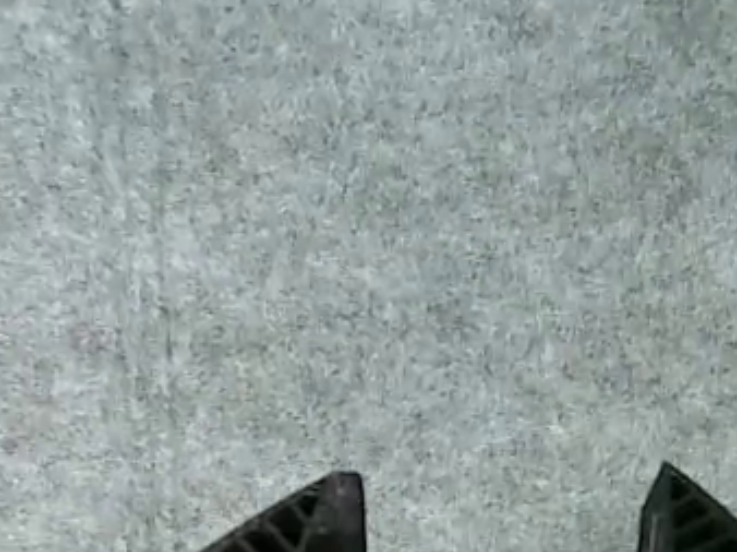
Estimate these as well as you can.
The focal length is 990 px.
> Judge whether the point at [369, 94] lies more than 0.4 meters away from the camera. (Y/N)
N
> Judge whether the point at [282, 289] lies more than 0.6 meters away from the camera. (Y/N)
N
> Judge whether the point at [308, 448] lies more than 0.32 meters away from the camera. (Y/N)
N
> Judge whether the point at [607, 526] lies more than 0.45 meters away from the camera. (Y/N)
N
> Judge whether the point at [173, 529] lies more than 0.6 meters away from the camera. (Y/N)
N
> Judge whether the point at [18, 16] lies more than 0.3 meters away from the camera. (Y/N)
N
